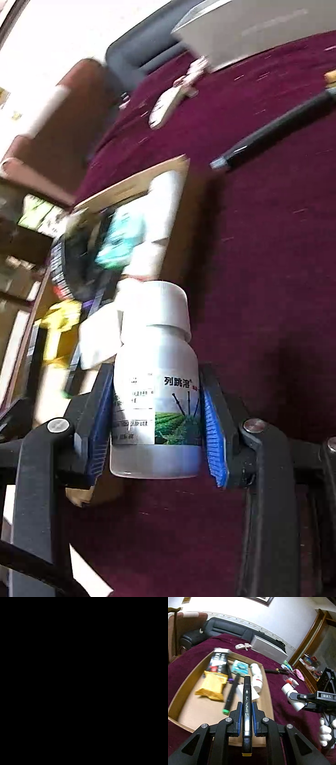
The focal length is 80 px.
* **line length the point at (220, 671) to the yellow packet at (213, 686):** 6.2 centimeters
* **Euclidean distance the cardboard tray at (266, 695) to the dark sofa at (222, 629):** 150.9 centimeters
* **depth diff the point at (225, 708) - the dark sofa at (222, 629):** -103.3 centimeters
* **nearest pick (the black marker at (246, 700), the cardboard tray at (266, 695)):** the black marker
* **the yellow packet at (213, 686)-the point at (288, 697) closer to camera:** the yellow packet at (213, 686)
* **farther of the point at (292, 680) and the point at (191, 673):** the point at (292, 680)
